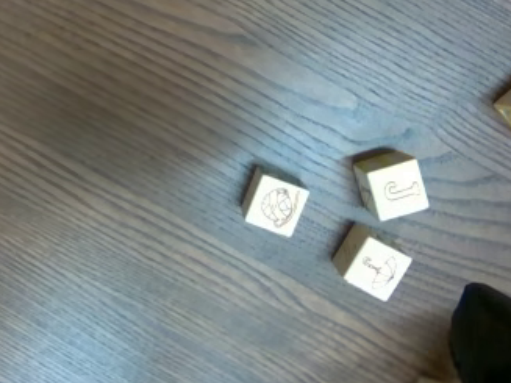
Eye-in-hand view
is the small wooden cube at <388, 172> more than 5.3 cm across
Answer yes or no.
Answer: no
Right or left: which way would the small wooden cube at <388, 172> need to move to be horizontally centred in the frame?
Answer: left
